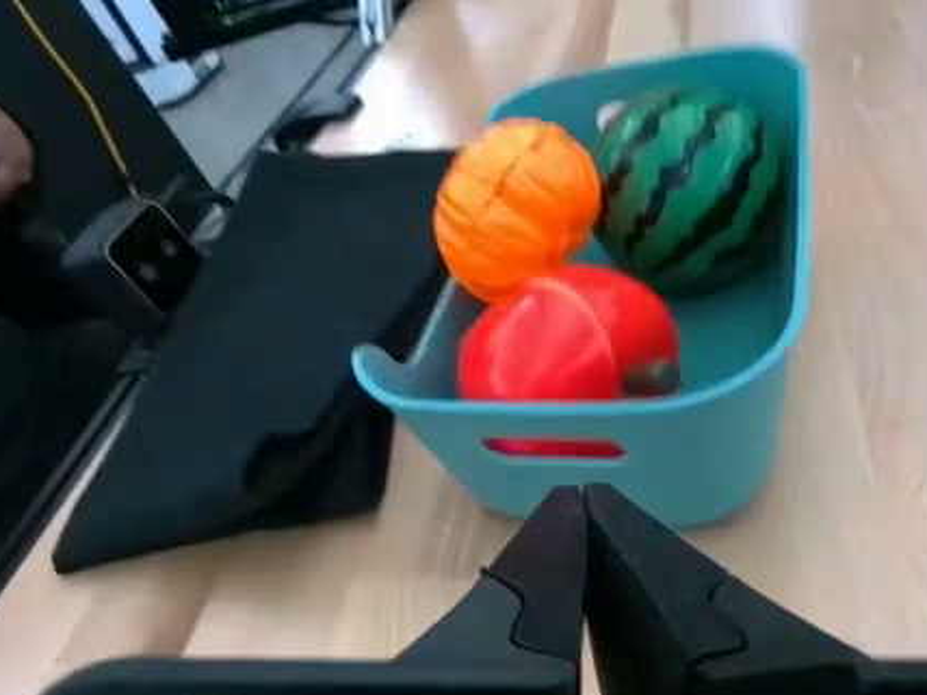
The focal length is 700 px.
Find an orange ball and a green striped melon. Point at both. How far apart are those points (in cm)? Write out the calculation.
Orange ball: at (518, 187), depth ≈ 19.3 cm
Green striped melon: at (687, 154), depth ≈ 20.5 cm
Difference in the image plane ≈ 5.1 cm
Depth difference = 20.5 − 19.3 = 1.2 cm
Straight-line distance = √(difference in the image plane² + depth difference²) = √(5.1² + 1.2²) = 5.2 cm
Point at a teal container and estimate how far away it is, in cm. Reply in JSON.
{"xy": [696, 436], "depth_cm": 14.5}
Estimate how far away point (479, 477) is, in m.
0.186
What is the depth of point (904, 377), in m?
0.193
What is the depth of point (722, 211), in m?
0.206
